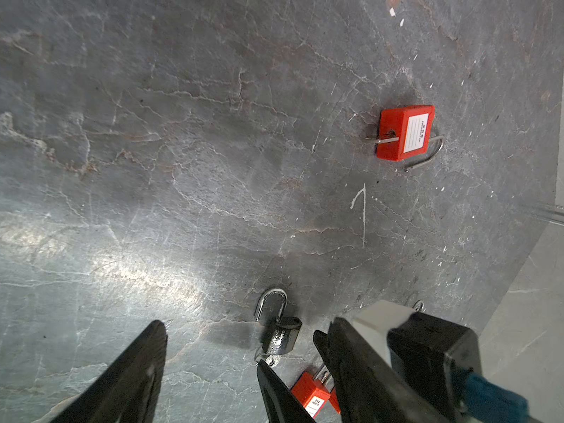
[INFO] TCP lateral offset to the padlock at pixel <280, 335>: 0.031 m to the right
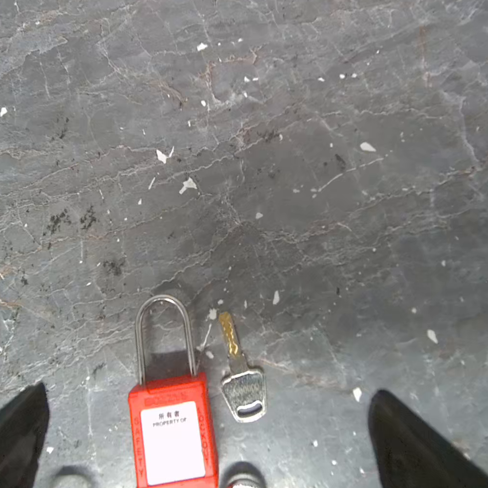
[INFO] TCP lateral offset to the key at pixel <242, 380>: 0.020 m to the right
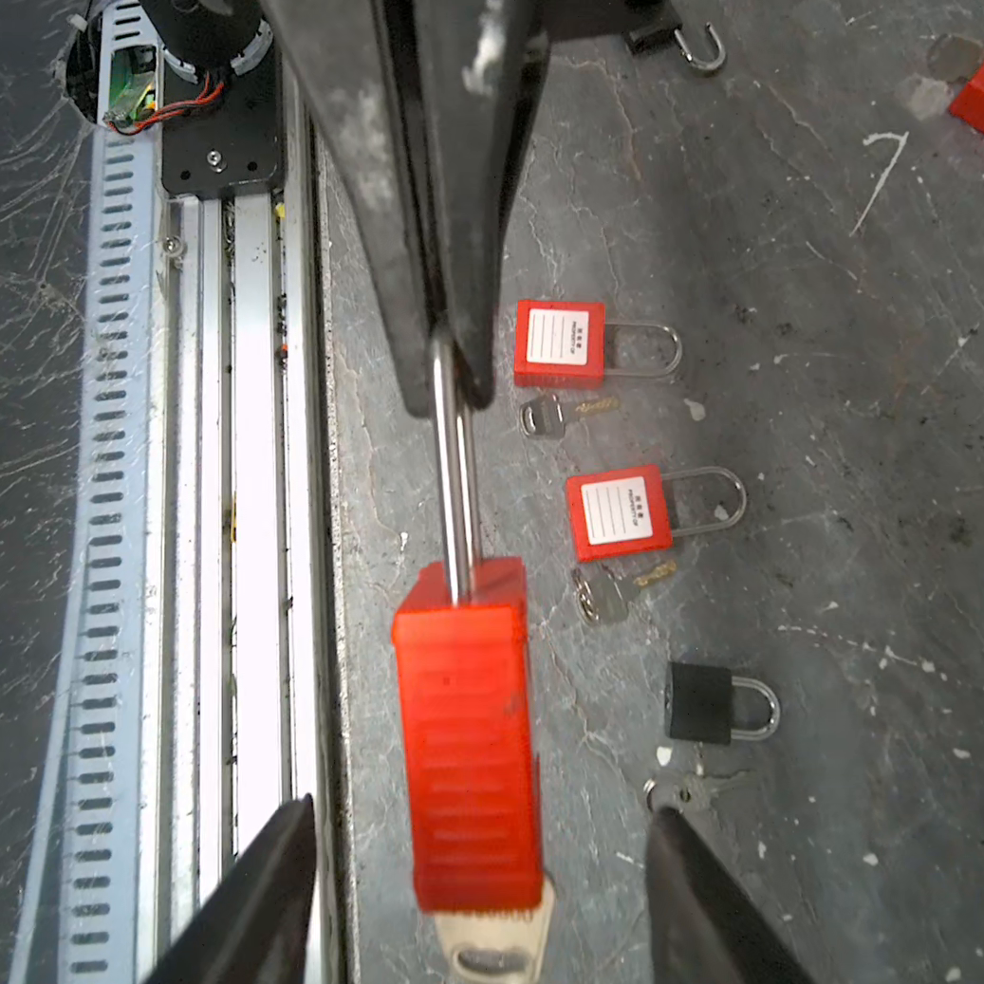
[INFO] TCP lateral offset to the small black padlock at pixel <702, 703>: 0.105 m to the right
